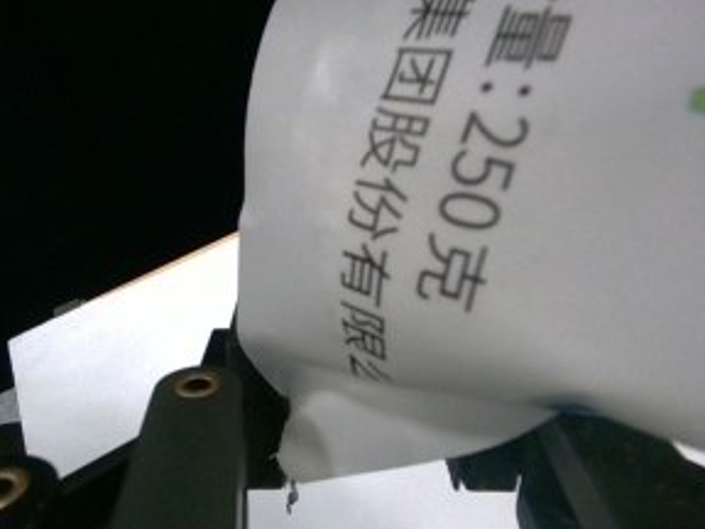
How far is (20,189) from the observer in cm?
60.6

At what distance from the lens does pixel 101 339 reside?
1.109 feet

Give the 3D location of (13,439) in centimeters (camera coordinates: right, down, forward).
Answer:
(-21.0, 10.9, 31.1)

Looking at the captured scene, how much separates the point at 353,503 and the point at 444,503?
3.6 centimetres

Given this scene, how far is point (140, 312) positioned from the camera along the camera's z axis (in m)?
0.35

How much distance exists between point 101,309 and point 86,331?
0.074 ft

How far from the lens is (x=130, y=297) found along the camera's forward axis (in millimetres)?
373

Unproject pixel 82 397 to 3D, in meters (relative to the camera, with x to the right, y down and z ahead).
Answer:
(-0.156, 0.077, 0.294)

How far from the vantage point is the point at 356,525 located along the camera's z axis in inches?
8.14

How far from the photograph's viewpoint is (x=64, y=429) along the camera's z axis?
10.88 inches

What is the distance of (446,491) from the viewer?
0.701 feet

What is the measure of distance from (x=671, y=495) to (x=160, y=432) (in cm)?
5.7

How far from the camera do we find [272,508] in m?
0.22

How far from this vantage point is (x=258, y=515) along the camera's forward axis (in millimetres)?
217

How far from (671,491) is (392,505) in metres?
0.17

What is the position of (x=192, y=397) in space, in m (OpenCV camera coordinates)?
(-0.021, 0.018, 0.069)

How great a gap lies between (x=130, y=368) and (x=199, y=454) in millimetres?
278
